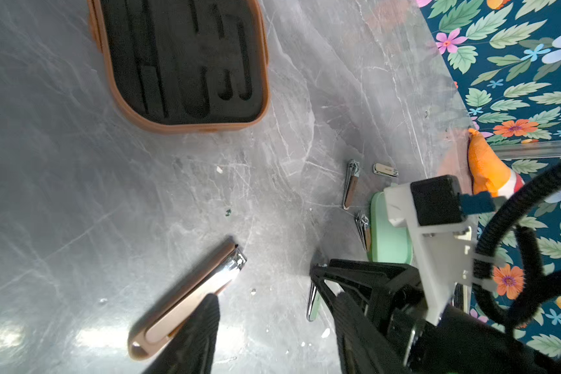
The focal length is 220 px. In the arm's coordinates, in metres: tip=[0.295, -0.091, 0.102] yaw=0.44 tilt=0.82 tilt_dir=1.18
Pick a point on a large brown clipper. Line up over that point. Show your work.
Large brown clipper: pixel (187, 297)
Where the gripper would land: (207, 256)
Gap right in the picture ≈ -0.017 m
Gap up in the picture ≈ -0.021 m
Picture right, in the arm's axes = (cos(yaw), sin(yaw)) = (cos(0.44), sin(0.44)) = (0.905, 0.426)
Picture up, in the arm's axes = (-sin(yaw), cos(yaw)) = (-0.426, 0.905)
Move = gap right · picture right + gap up · picture up = -0.017 · (0.905, 0.426) + (-0.021) · (-0.426, 0.905) = (-0.006, -0.026) m
Goal = tip + move = (0.295, -0.091) + (-0.006, -0.026) = (0.289, -0.117) m
Length of the move = √((-0.006)² + (-0.026)²) = 0.027 m
Already lined up (within 0.02 m)? 0.027 ≥ 0.02, so no
